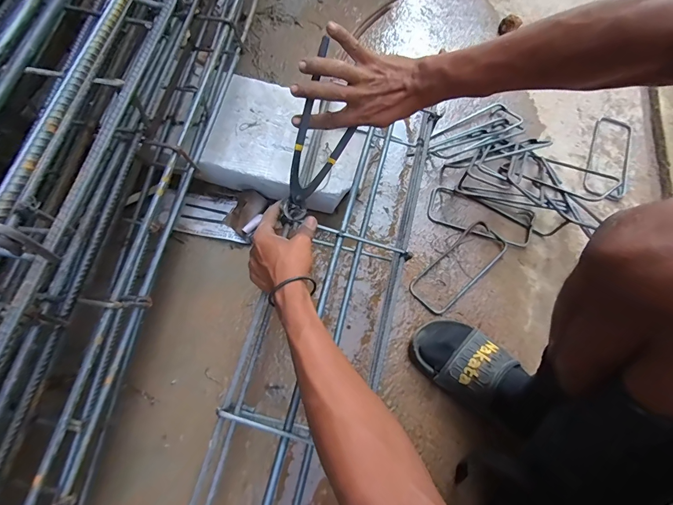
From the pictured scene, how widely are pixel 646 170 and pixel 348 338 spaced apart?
2.241 feet

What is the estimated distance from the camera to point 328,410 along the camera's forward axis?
0.295 metres

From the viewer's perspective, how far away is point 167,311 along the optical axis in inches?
22.97

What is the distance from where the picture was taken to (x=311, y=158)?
58.7cm

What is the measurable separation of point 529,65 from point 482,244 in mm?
354

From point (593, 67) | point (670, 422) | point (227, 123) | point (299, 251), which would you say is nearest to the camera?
point (670, 422)

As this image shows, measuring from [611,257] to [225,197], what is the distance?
0.578 metres

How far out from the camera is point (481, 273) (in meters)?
0.618

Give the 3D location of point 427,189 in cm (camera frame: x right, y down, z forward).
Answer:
(17.4, -12.1, 66.8)

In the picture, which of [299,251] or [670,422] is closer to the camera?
[670,422]

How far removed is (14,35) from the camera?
0.313 m

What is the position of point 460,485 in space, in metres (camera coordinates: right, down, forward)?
(0.183, 0.343, 0.512)

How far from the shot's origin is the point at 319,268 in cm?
62.6

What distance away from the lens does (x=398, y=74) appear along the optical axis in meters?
0.406

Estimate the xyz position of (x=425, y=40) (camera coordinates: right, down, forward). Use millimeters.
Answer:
(200, -477, 783)

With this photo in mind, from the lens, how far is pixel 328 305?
1.963 ft

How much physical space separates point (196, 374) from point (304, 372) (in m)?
0.304

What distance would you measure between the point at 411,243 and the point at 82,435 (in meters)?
0.529

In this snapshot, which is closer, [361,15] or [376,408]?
[376,408]

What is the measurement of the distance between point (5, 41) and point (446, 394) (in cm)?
66.9

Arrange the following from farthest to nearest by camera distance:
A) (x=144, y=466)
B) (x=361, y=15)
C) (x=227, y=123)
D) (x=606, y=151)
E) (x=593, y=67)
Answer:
(x=361, y=15)
(x=606, y=151)
(x=227, y=123)
(x=144, y=466)
(x=593, y=67)

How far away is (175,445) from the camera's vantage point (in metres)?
0.517

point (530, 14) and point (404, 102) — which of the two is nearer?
point (404, 102)
